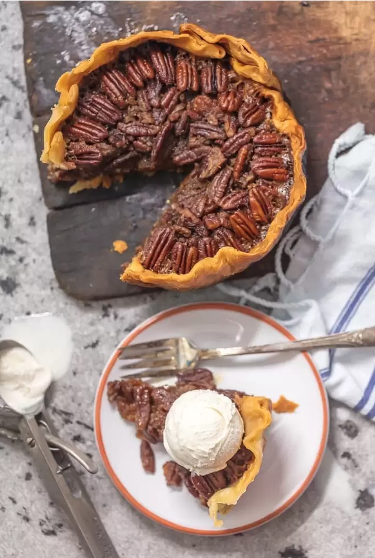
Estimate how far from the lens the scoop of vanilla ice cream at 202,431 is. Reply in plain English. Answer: 28.1 inches, roughly.
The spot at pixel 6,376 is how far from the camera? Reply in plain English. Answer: Depth: 31.4 inches.
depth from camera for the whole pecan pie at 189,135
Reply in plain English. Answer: That's 30.0 inches.
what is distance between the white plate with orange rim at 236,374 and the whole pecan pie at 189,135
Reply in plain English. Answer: Just about 8.5 inches.
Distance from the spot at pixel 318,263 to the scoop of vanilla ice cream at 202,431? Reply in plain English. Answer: Best guess: 7.6 inches.
